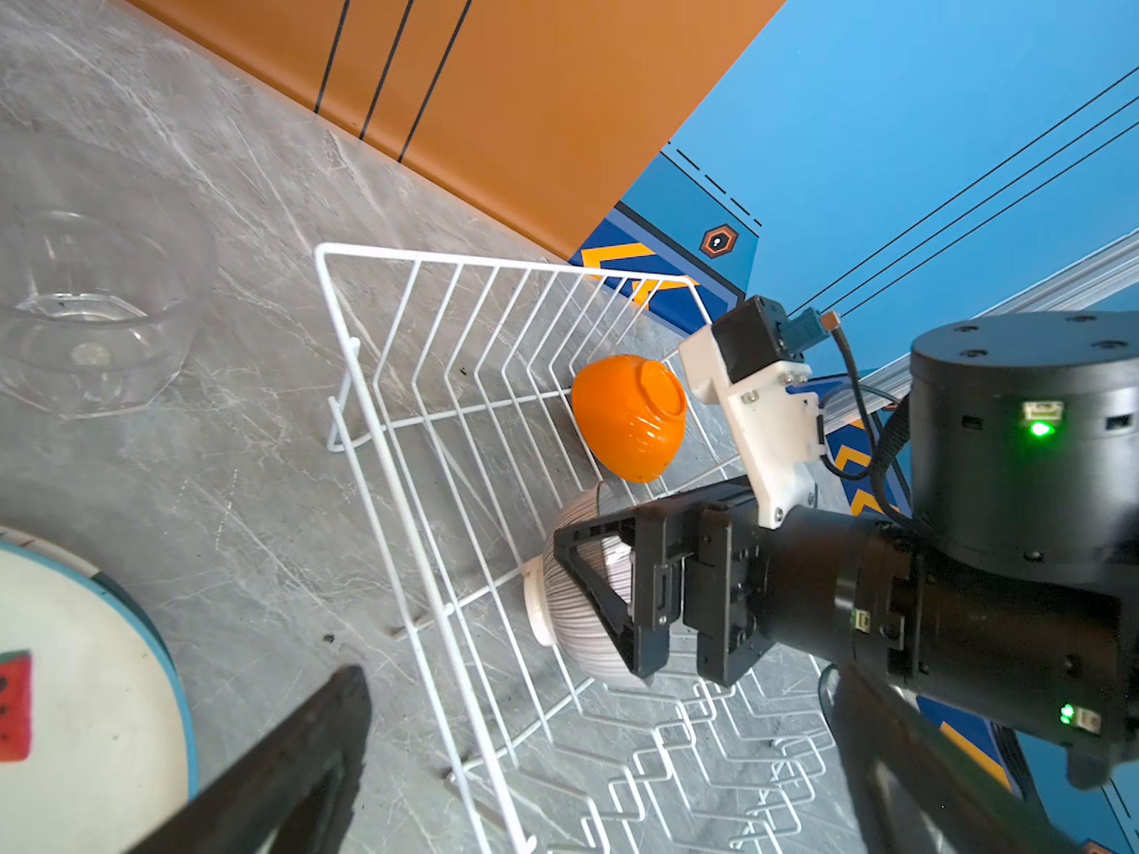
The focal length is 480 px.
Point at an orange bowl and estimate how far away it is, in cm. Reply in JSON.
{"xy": [630, 404], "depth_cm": 39.8}
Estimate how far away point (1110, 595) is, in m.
0.136
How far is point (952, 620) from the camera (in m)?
0.157
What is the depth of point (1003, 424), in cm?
12.7
